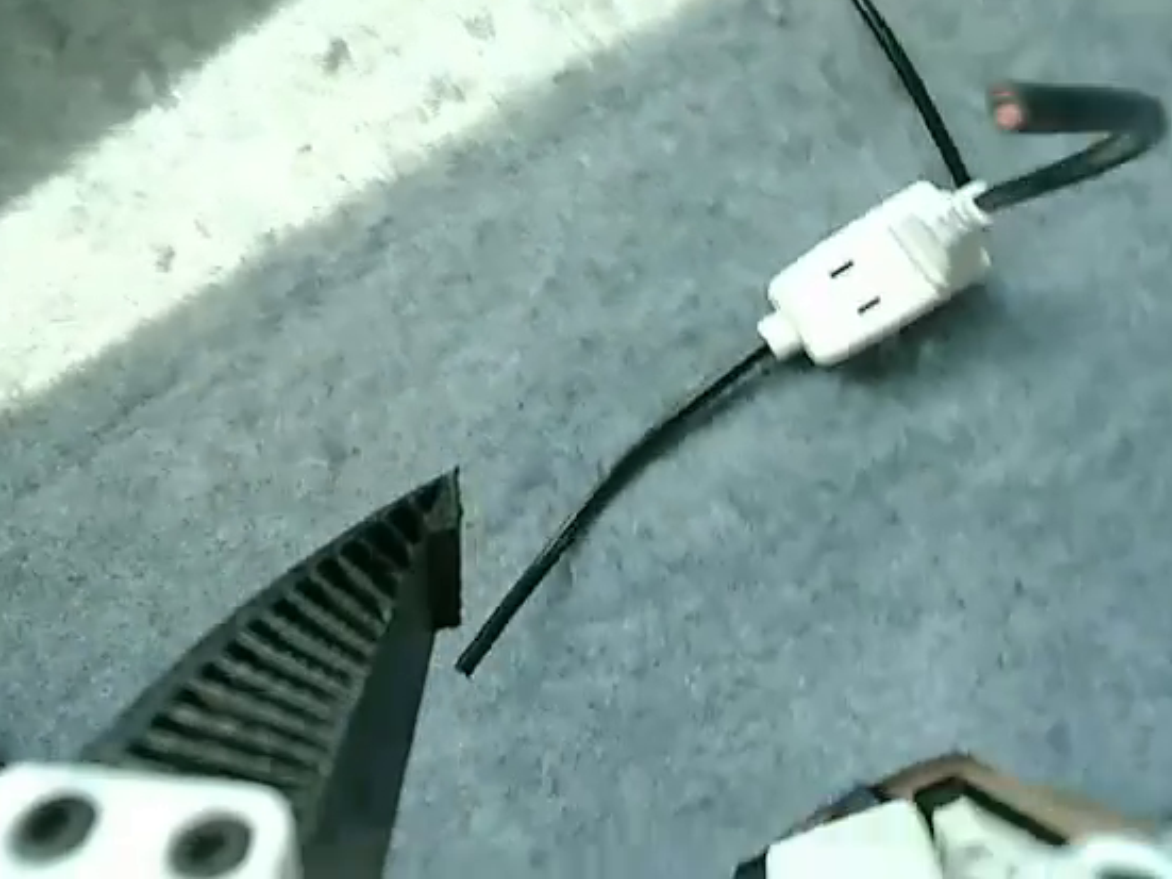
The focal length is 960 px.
Width-wise, the plug at (888, 267) comes in at 2.9 centimeters.
